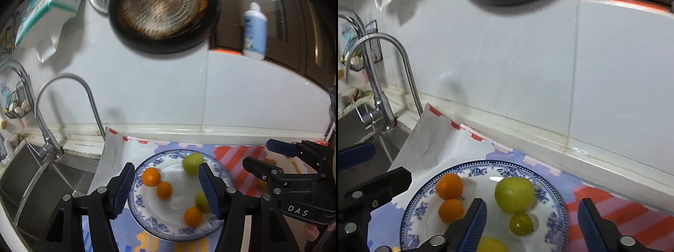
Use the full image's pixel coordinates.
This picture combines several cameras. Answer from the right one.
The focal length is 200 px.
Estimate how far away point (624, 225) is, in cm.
22.8
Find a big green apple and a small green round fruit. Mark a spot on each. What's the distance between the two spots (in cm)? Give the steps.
Big green apple: pixel (514, 194), depth ~ 22.8 cm
Small green round fruit: pixel (520, 225), depth ~ 21.5 cm
Offset in the image plane ~ 3.4 cm
Depth offset = 22.8 - 21.5 = 1.3 cm
Straight-line distance = sqrt(offset in the image plane**2 + depth offset**2) = sqrt(3.4**2 + 1.3**2) = 3.6 cm
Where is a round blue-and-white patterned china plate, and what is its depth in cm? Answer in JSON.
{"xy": [556, 236], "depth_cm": 21.5}
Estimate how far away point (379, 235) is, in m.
0.207
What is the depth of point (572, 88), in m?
0.233
